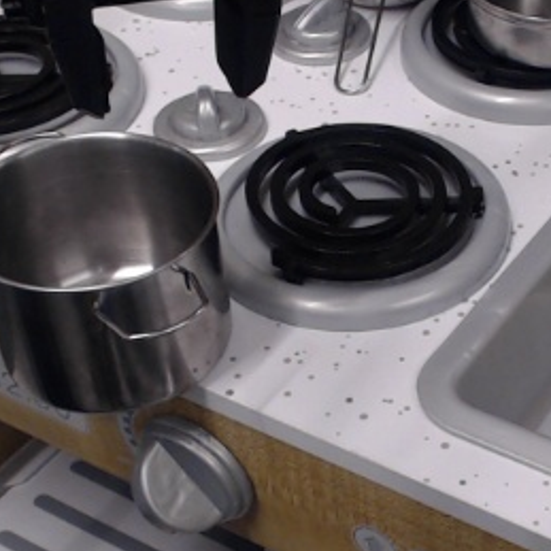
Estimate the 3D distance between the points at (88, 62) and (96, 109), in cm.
2.0
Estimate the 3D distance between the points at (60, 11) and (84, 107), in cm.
3.8
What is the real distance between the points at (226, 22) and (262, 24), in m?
0.023
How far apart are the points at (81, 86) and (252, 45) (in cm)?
6.0
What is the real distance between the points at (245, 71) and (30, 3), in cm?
7.6
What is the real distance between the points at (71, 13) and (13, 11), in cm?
1.9
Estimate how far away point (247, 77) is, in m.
0.462
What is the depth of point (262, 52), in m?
0.456
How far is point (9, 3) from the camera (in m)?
0.414
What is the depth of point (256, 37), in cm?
45.0
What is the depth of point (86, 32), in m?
0.422
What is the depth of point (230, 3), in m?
0.459
